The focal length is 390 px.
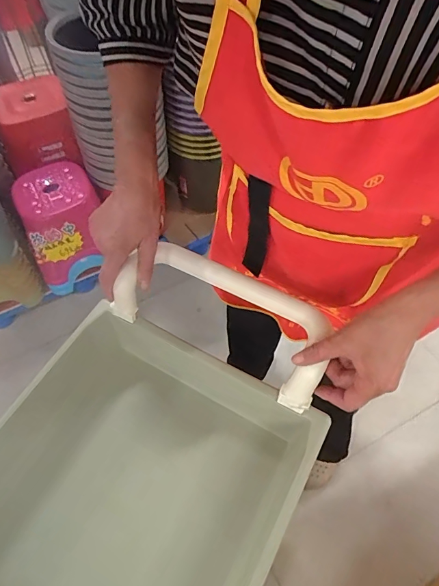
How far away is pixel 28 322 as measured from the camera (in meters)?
1.416

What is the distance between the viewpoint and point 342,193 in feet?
1.011

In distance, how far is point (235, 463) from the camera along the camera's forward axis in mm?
503

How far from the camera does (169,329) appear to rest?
1319mm

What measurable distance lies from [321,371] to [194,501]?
240 millimetres

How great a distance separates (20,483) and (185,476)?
8.35 inches

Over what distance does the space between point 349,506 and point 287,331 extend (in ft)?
2.203

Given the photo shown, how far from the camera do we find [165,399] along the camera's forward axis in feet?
1.778

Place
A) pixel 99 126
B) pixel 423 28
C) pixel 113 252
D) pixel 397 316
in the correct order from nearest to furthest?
1. pixel 423 28
2. pixel 397 316
3. pixel 113 252
4. pixel 99 126

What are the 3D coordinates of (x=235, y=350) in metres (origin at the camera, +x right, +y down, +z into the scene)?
(0.045, 0.169, 1.136)

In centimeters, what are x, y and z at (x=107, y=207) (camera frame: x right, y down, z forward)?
(-12.9, -9.8, 44.4)

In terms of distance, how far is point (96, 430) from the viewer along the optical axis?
52.6 cm

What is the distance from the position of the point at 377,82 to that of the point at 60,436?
51.7 centimetres

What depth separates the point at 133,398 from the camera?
1.783ft

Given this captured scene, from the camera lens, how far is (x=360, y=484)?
45.06 inches

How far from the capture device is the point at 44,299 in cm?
131.8

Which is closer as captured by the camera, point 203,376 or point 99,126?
point 203,376

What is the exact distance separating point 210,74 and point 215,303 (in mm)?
1124

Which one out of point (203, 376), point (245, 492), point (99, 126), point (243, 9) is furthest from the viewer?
point (99, 126)

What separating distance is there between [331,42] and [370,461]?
122.0 centimetres

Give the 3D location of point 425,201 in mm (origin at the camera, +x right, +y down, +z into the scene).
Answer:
(154, -69, 304)

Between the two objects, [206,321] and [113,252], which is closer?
[113,252]

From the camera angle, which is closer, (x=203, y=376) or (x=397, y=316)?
(x=397, y=316)
